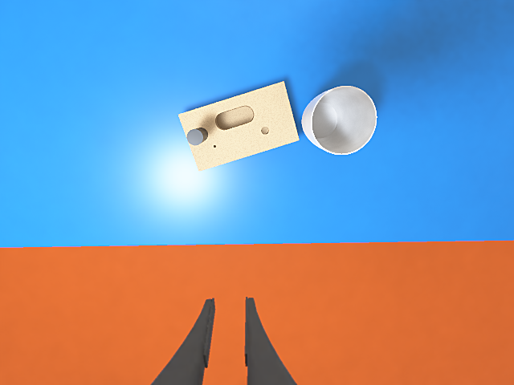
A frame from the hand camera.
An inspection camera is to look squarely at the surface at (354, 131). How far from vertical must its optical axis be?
84 deg

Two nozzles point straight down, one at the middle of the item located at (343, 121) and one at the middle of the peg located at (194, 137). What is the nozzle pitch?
8 inches

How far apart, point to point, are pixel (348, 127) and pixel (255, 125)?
6 inches

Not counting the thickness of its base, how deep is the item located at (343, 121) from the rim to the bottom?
4 inches

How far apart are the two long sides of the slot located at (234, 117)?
1 inch

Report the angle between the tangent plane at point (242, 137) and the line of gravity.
90 deg

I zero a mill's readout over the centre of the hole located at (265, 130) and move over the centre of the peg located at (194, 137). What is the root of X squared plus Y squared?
4 inches

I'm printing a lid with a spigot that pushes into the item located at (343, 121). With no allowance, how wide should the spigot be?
3 inches

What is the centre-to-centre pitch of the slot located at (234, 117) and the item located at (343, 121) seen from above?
6 inches

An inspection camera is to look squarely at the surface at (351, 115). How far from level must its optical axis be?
8 deg

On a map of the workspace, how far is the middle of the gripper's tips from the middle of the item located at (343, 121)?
6 inches

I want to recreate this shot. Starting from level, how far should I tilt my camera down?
75 deg

